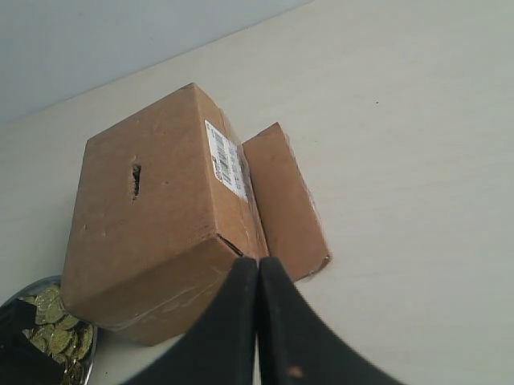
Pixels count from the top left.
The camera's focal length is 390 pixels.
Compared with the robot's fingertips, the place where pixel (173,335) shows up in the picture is lower.
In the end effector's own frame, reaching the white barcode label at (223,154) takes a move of 2.5 centimetres left, 2.9 centimetres down and 22.9 centimetres forward.
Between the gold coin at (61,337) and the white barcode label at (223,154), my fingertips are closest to the white barcode label.
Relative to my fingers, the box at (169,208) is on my left.
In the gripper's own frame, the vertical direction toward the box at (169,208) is down.
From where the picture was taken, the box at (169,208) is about 29.4 centimetres away.
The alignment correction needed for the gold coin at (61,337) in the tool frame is 19.1 centimetres left and 21.6 centimetres down.
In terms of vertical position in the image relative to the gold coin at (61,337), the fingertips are further up.
